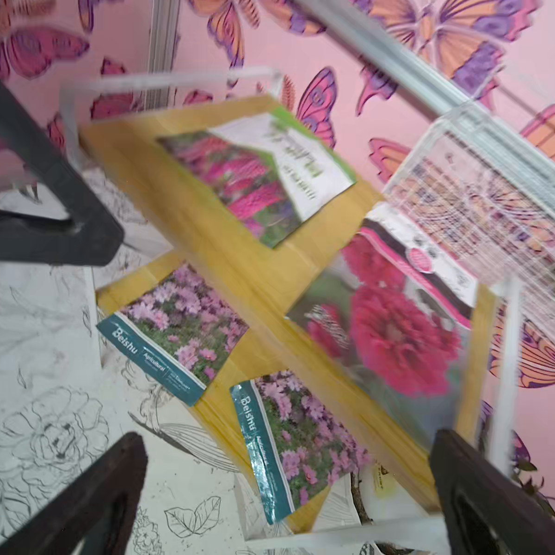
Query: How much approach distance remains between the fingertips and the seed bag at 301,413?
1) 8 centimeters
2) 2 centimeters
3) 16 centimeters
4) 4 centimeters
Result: 3) 16 centimeters
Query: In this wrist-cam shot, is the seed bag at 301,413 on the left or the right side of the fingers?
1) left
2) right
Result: 2) right
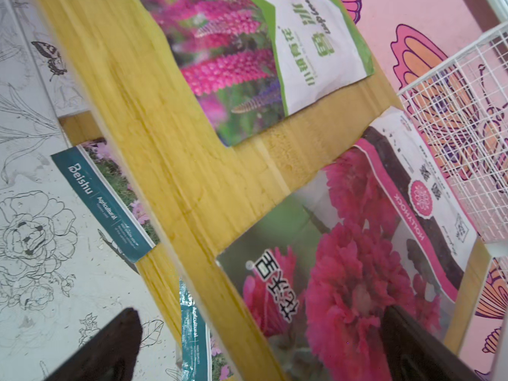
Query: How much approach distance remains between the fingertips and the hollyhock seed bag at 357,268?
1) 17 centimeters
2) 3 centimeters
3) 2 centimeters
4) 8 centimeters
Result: 2) 3 centimeters
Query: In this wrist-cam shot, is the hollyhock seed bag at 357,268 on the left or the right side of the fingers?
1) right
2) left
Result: 1) right
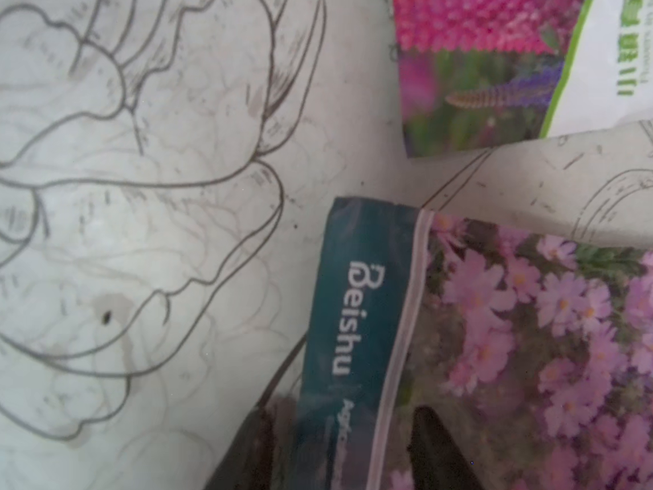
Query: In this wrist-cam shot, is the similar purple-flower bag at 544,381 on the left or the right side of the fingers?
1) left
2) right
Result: 2) right
